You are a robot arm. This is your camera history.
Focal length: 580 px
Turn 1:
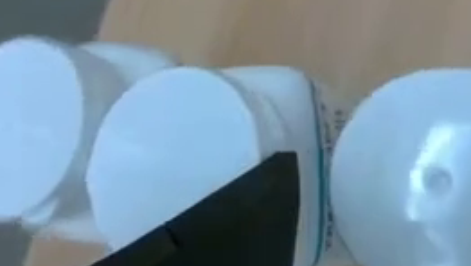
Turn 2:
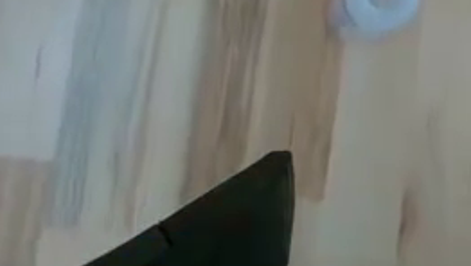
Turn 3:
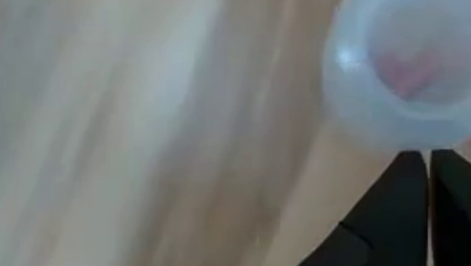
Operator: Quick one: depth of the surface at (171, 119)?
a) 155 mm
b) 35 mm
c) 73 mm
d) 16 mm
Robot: a)
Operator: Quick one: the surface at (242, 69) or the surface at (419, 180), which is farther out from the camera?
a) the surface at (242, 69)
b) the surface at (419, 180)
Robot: a)
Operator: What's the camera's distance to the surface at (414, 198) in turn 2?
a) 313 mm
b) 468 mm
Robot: a)
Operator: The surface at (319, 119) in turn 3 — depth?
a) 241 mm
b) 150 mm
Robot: b)
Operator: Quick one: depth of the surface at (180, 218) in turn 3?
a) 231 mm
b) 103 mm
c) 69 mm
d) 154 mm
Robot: d)
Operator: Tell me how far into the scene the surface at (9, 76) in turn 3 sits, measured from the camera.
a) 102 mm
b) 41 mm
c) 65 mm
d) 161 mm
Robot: d)
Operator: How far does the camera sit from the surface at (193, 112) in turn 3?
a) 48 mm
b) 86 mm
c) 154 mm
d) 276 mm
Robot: c)
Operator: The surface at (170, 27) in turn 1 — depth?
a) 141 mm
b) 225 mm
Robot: b)
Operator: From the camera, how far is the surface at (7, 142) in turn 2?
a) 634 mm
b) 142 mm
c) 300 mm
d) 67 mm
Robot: c)
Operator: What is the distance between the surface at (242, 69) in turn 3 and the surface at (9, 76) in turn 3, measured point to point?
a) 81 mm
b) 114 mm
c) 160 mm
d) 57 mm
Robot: d)
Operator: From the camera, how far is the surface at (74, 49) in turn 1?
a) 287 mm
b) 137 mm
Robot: b)
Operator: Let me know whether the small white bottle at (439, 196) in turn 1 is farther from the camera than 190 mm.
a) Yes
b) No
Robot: b)
